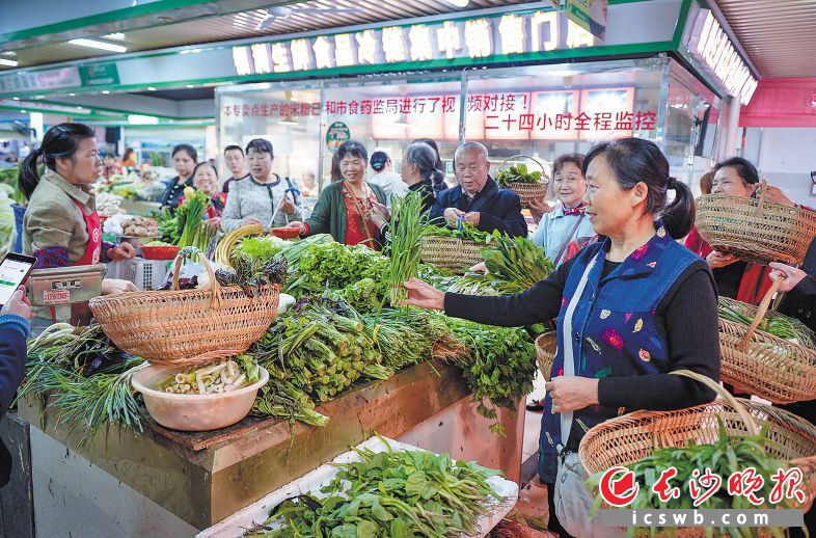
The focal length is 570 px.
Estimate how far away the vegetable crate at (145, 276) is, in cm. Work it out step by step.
Opposite edges: (120, 270), (167, 274)
Actual size: about 36.6 cm
Size in pixels = sqrt((167 - 120)^2 + (274 - 270)^2) = 47 px
Depth = focal length * actual size / size in pixels = 570 * 36.6 / 47 = 443.9 cm
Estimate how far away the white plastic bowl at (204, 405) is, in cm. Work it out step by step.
Opposite edges: (130, 380), (267, 383)
Actual size: about 39.8 cm
Size in pixels = sqrt((267 - 130)^2 + (383 - 380)^2) = 137 px
Depth = focal length * actual size / size in pixels = 570 * 39.8 / 137 = 165.6 cm
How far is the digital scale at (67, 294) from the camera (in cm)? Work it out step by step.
Opposite edges: (27, 294), (100, 294)
Actual size: about 31.9 cm
Size in pixels = 100 - 27 = 73 px
Depth = focal length * actual size / size in pixels = 570 * 31.9 / 73 = 249.1 cm
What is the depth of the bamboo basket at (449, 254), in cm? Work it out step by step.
Opposite edges: (420, 248), (483, 260)
Actual size: about 37.7 cm
Size in pixels = sqrt((483 - 420)^2 + (260 - 248)^2) = 64 px
Depth = focal length * actual size / size in pixels = 570 * 37.7 / 64 = 335.8 cm
